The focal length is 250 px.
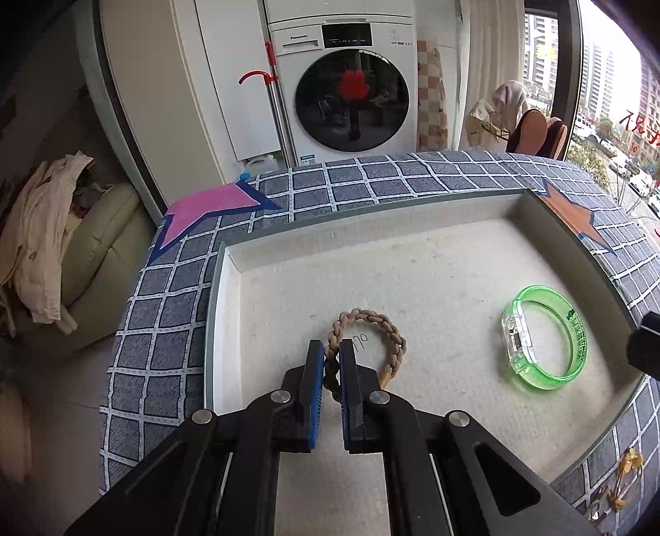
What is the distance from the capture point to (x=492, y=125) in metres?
0.64

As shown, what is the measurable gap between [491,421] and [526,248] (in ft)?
0.52

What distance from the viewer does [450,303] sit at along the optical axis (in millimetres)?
158

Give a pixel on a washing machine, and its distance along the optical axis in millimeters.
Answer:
(351, 91), 826 millimeters

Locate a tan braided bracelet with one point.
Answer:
(371, 326)

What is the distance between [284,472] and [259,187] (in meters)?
0.29

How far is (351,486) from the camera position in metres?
0.10

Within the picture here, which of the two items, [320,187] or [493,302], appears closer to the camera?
[493,302]

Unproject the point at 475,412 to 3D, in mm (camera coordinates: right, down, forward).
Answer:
(79, 72, 112)

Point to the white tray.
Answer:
[371,239]

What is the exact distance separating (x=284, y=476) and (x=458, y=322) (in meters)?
0.14

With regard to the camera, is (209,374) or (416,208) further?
(416,208)

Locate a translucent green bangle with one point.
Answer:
(545, 336)

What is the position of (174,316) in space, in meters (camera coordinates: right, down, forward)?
(-0.134, 0.029, 0.184)

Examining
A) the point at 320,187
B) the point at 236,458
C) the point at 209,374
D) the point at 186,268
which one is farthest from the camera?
the point at 320,187

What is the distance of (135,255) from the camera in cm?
71.5

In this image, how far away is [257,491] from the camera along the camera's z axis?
0.04 metres

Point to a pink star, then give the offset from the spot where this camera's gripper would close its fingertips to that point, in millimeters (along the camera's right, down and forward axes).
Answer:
(206, 206), offset (-158, -129, 152)

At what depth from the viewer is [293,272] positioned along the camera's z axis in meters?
0.19

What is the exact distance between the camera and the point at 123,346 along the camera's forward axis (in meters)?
0.17

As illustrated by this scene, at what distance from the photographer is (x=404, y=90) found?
840 mm

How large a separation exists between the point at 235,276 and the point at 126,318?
132 millimetres
